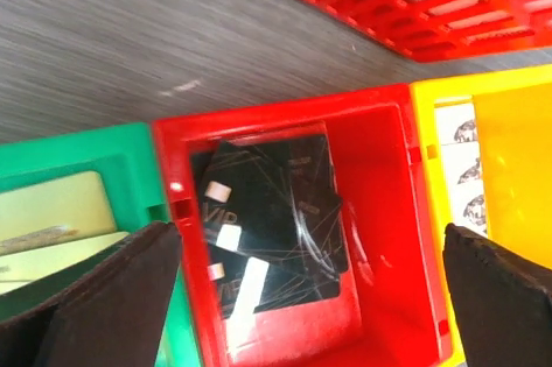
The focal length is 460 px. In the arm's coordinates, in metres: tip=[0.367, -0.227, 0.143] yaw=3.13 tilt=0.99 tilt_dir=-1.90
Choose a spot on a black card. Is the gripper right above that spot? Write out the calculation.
Black card: pixel (251, 286)
Where the gripper would land: (221, 223)
Error right in the image ≈ 0.018 m
Error up in the image ≈ -0.036 m
Image right, in the arm's axes = (cos(yaw), sin(yaw)) = (cos(3.13), sin(3.13)) = (-1.000, 0.012)
Image up, in the arm's axes = (-sin(yaw), cos(yaw)) = (-0.012, -1.000)
Move = error right × image right + error up × image up = 0.018 × (-1.000, 0.012) + (-0.036) × (-0.012, -1.000) = (-0.018, 0.036) m
Target = tip + move = (0.367, -0.227) + (-0.018, 0.036) = (0.349, -0.191) m
Distance to move = √((-0.018)² + 0.036²) = 0.040 m
Lined up (within 0.02 m)? 0.040 ≥ 0.02, so no
